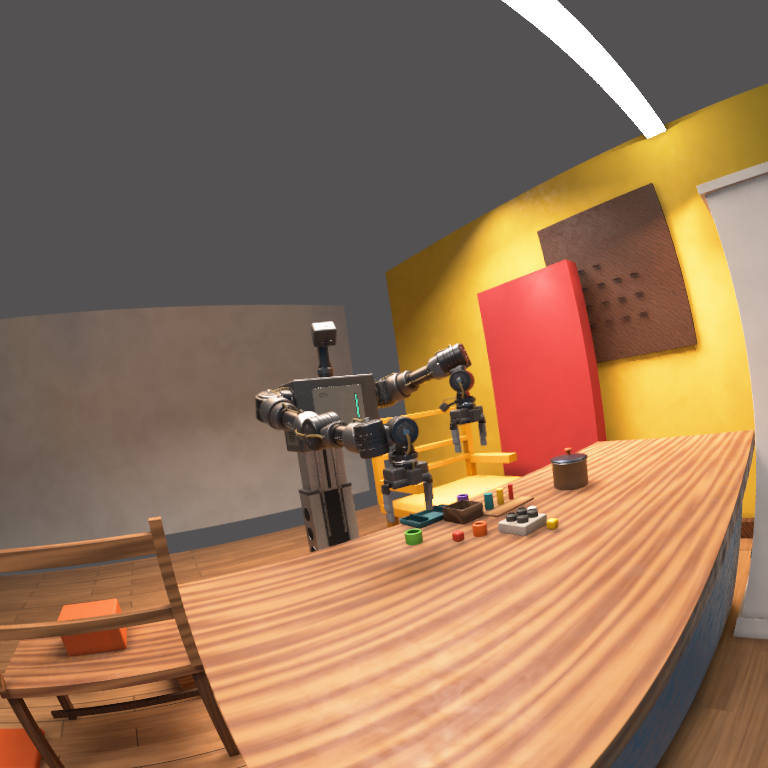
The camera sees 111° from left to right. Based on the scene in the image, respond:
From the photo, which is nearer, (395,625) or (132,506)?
(395,625)

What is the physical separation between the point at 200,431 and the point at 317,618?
178.88 inches

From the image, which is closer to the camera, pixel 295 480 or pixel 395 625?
pixel 395 625

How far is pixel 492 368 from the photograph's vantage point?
3.195 m

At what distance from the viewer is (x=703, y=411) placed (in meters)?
2.009

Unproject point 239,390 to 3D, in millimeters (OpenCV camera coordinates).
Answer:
(-1889, 85, 4965)

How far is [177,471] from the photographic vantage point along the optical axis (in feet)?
14.327

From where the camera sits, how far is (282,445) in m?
5.201

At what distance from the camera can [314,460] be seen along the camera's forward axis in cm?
164.3

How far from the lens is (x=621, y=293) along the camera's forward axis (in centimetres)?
242.2

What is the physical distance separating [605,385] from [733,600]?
1.780m

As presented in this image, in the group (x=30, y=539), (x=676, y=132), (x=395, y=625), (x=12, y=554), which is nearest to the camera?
(x=395, y=625)

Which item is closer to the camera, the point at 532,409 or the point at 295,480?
the point at 532,409

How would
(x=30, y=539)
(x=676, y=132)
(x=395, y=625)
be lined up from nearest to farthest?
(x=395, y=625) → (x=676, y=132) → (x=30, y=539)

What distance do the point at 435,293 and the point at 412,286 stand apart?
15.63 inches

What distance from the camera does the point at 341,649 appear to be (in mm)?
515

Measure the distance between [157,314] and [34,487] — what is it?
2696 mm

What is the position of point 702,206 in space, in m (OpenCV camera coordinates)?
(2.080, -1.159, 1.824)

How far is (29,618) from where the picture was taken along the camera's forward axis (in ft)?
5.525

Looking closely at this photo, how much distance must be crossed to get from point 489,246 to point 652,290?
1596mm

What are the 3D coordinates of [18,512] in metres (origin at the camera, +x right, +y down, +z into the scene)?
(-4.312, 1.516, 3.102)

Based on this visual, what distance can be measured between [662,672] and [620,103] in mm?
2719

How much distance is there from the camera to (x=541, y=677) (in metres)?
0.370
